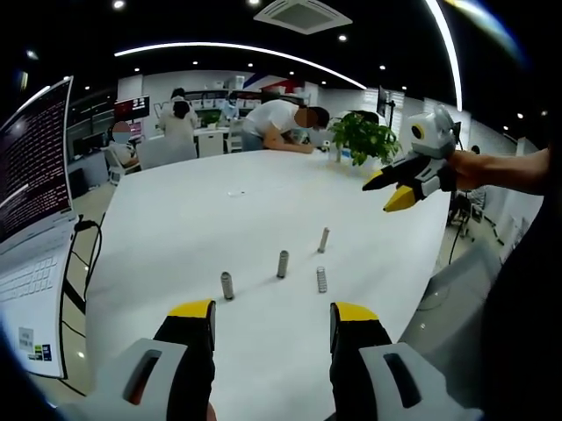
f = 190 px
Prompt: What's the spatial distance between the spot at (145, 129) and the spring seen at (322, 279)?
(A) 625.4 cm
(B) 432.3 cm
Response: A

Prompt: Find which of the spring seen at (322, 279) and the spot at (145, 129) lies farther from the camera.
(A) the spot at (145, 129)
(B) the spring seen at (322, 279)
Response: A

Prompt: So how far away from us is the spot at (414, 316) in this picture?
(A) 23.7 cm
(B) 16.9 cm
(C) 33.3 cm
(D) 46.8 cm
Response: A

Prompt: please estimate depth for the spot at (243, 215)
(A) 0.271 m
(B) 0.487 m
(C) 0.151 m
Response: B

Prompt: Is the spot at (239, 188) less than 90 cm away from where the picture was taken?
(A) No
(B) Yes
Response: B

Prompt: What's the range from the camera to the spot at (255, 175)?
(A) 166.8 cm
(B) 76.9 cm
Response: B

